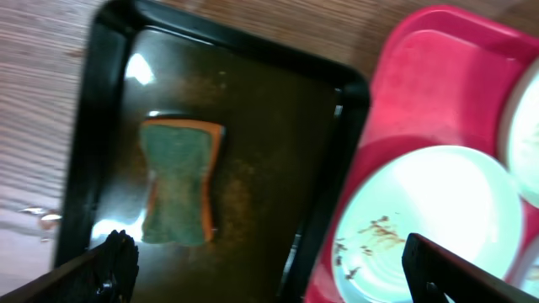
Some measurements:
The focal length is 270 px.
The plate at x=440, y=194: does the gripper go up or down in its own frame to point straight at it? Shift down.
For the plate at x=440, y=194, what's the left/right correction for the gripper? Roughly 0.16 m right for the plate at x=440, y=194.
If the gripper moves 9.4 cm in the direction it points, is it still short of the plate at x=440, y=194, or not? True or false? true
